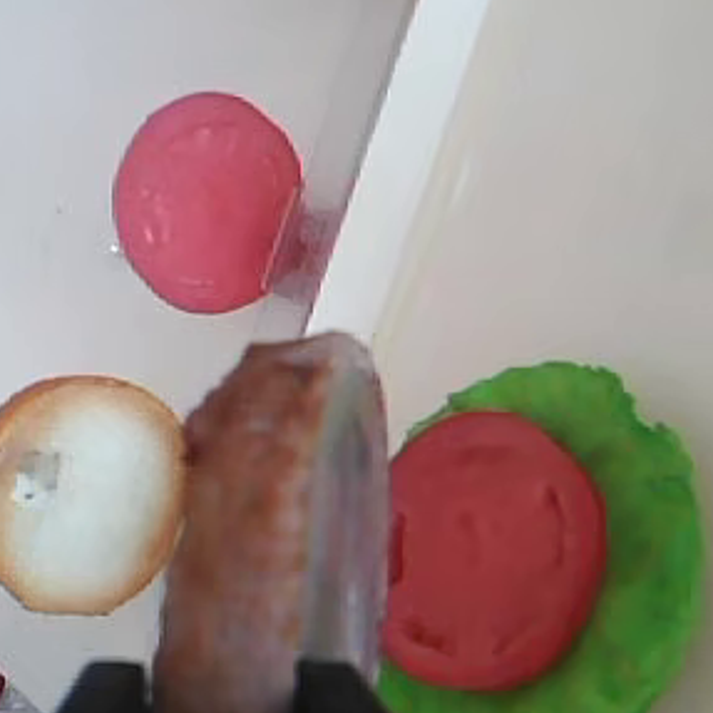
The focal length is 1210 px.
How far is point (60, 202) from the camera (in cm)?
64.9
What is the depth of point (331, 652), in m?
0.13
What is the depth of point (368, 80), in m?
0.46
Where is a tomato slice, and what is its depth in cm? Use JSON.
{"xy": [498, 517], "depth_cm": 34.1}
